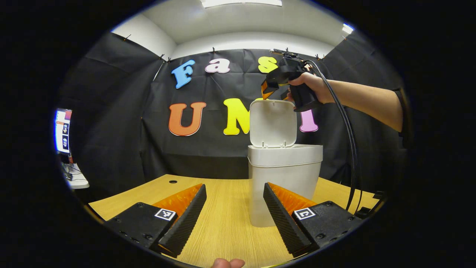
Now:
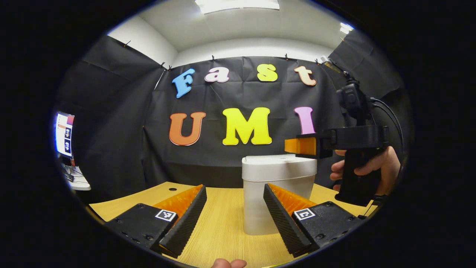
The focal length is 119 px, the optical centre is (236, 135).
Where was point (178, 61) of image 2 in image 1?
[177, 53]
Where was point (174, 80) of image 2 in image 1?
[173, 71]
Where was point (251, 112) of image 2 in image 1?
[252, 102]
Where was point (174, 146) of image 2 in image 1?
[174, 137]
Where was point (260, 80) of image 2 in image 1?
[261, 72]
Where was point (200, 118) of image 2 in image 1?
[201, 108]
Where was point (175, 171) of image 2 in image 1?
[175, 162]
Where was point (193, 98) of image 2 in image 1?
[193, 88]
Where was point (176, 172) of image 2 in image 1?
[176, 163]
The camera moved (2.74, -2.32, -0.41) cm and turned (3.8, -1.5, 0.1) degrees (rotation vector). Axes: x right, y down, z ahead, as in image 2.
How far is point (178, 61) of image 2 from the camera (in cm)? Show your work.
Same point in image 1: (177, 53)
Lens distortion: too large to triangulate
Depth ≈ 104.8 cm
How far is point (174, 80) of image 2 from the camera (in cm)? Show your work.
Same point in image 1: (173, 71)
Lens distortion: too large to triangulate
Depth ≈ 90.1 cm
